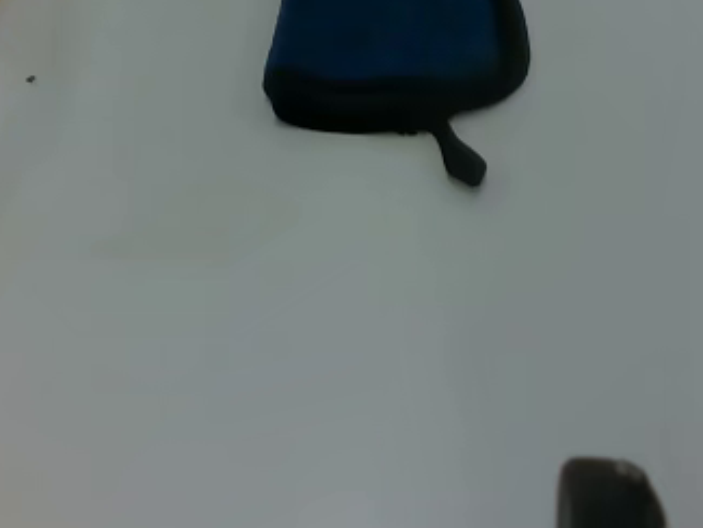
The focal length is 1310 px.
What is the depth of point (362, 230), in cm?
54.4
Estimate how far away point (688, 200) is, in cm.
54.5
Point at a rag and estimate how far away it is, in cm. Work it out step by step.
Pixel: (396, 18)
Endpoints: (277, 21), (528, 53)
Span in the image = √((528 - 277)² + (53 - 21)²) = 253 px
Real span ≈ 11.3 cm
Distance = focal length · real span / span in the image = 1310 · 11.3 / 253 = 58.5 cm
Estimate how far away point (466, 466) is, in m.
0.49
